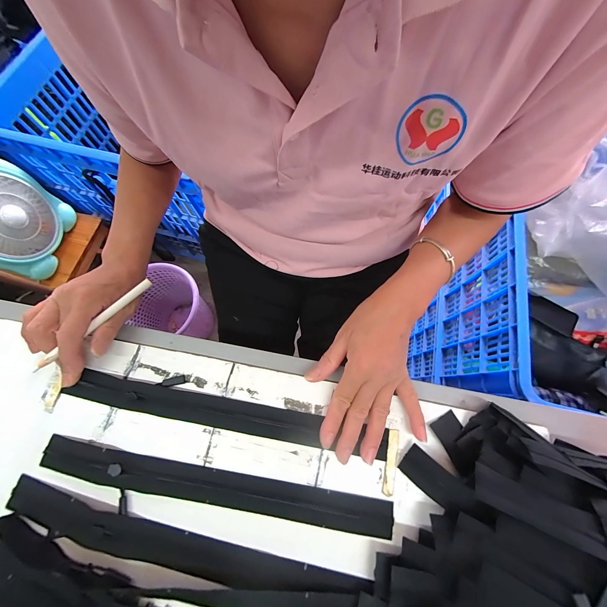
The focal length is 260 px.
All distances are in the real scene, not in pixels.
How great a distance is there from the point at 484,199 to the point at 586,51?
132 millimetres

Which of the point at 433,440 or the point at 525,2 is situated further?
the point at 433,440

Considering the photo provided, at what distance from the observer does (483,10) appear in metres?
0.136

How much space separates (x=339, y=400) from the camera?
0.261m

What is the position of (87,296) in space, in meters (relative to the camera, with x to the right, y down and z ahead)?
(-0.226, -0.007, 0.270)

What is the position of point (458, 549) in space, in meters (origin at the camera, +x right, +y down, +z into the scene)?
(0.126, 0.199, 0.209)

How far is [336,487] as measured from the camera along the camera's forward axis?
25.4 cm

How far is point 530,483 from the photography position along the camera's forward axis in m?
0.218

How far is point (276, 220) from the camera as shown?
1.051ft

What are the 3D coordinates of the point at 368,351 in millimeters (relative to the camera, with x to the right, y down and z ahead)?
(64, 47, 252)

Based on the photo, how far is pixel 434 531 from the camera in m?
0.223

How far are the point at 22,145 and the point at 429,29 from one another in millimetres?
984

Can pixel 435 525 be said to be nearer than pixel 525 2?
No

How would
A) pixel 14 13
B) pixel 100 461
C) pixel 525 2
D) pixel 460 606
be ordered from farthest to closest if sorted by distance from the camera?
pixel 14 13, pixel 100 461, pixel 460 606, pixel 525 2

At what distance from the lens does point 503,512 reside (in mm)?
208

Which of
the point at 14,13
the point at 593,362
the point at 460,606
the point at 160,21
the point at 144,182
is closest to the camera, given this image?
the point at 160,21

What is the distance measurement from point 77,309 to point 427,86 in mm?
360

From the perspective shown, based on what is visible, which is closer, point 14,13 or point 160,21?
point 160,21

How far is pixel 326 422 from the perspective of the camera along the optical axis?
0.261 metres

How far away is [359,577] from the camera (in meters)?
0.229

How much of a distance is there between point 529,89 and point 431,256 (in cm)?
16.3

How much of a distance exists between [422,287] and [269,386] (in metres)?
0.201

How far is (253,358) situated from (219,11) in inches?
11.25
